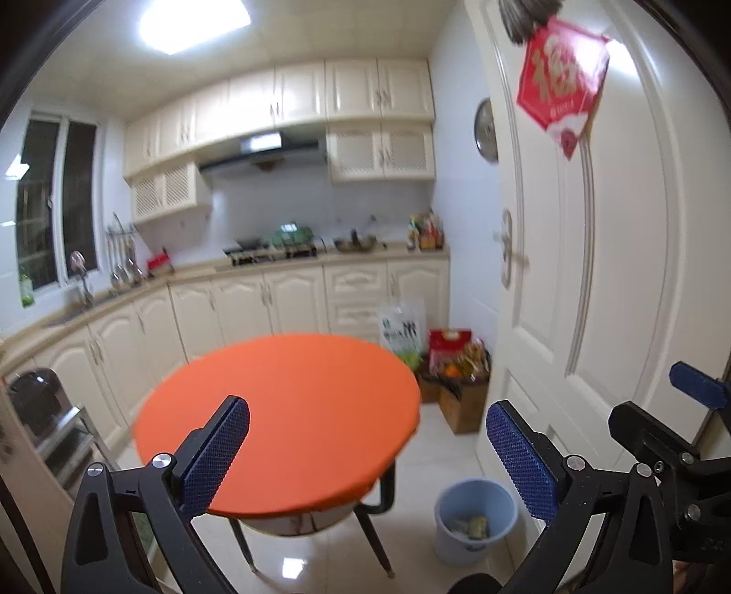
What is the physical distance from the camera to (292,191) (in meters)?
2.242

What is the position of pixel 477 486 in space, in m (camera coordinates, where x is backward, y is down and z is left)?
(-0.853, 0.625, -0.383)

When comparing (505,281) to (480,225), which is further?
(480,225)

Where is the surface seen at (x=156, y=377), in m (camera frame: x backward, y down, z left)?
(-1.725, 0.500, 1.625)

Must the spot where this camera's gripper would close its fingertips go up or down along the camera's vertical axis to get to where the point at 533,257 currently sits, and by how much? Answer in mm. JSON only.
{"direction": "up", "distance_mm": 186}

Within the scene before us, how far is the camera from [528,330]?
754 mm

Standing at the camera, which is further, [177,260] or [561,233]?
[177,260]

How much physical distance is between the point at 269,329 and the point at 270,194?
1.145m

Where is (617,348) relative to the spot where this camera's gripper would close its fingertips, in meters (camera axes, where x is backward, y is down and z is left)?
(-0.263, 0.034, -0.463)

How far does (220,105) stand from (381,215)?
1734mm

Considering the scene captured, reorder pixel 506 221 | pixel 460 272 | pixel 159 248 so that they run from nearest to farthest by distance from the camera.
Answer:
pixel 506 221 → pixel 460 272 → pixel 159 248

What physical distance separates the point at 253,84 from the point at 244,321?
1986mm

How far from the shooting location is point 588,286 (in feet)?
1.580

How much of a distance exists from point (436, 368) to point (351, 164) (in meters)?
1.599

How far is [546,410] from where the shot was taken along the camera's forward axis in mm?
633

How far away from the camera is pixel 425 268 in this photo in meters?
1.954

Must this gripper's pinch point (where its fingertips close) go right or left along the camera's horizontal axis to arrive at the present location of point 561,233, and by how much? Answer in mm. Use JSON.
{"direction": "right", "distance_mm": 451}

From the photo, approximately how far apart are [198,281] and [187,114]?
1533 millimetres

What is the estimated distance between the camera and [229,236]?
232.5cm

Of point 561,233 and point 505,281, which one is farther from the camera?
point 505,281

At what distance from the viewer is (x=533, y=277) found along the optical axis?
71.1 cm

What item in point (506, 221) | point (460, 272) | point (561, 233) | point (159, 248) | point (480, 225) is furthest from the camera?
point (159, 248)

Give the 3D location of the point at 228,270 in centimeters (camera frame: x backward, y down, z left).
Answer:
(-196.4, -30.9, 105.3)

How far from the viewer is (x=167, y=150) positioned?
70.69 inches

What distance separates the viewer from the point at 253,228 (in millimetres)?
2309

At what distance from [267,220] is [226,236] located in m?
0.416

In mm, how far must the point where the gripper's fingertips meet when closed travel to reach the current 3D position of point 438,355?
1437
